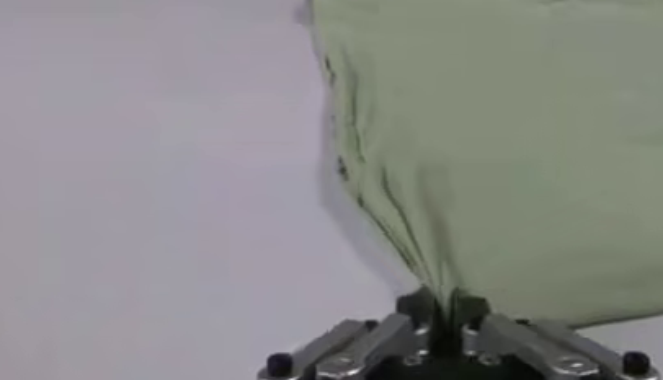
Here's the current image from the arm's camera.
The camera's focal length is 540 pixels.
Is point [302, 302] less than 13 inches away from where the picture was taken? Return a boolean.
Answer: True
Is point [281, 323] less than 20 inches away from where the picture was taken? Return a boolean.
Answer: True
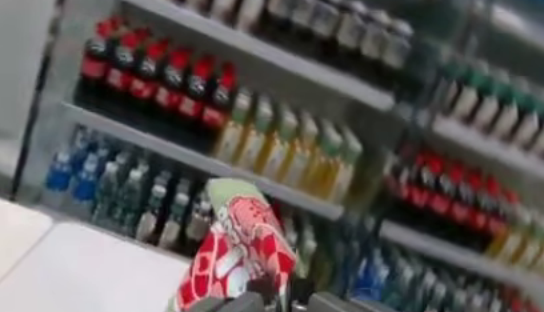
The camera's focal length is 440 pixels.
Is point [344, 143] less than 100 inches away from where the picture was taken? Return a boolean.
Answer: True
Is point [392, 122] less than 23 inches away from where the picture was taken? Return a boolean.
Answer: False
